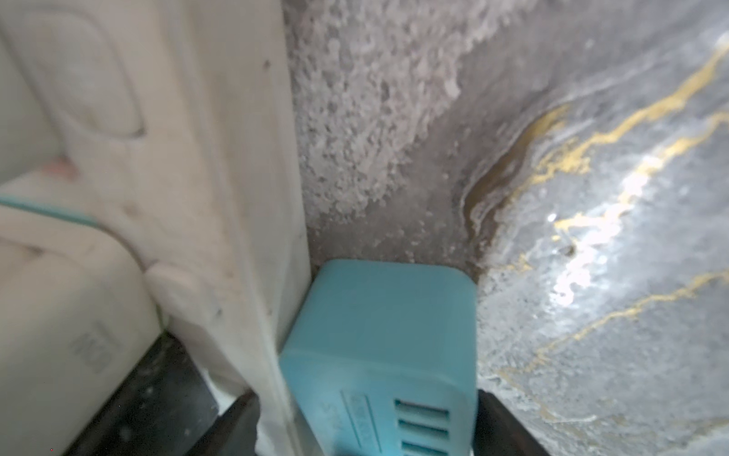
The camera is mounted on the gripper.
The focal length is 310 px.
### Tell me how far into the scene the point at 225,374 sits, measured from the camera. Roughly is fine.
89mm.

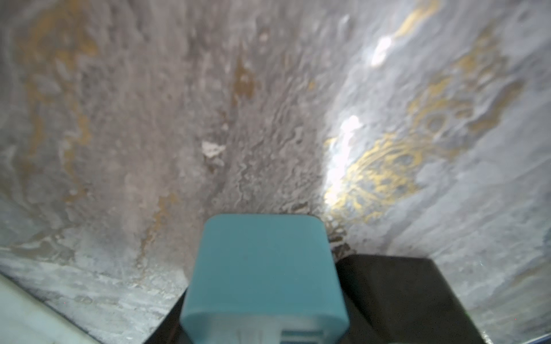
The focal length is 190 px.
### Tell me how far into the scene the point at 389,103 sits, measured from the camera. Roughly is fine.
50mm.

